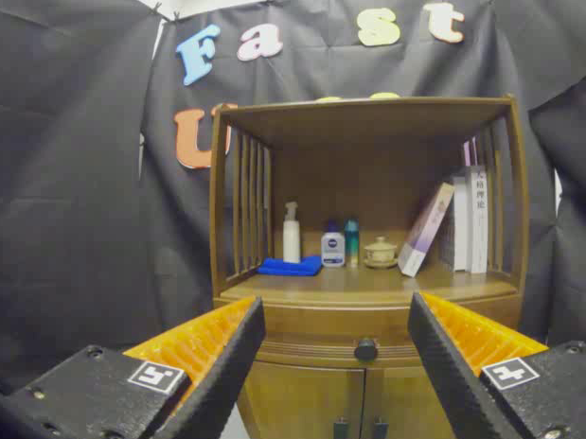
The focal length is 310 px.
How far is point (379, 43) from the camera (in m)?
1.279
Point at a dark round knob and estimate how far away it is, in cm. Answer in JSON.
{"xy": [368, 349], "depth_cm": 40.4}
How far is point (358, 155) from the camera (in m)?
0.850
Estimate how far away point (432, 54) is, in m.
1.222
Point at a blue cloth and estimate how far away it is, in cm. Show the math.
Pixel: (305, 269)
Endpoints: (260, 265), (320, 265)
Size in pixels = 320 - 260 = 60 px
Physical size ≈ 14.4 cm
Distance from the camera = focal length * physical size / size in pixels = 310 * 14.4 / 60 = 74.4 cm
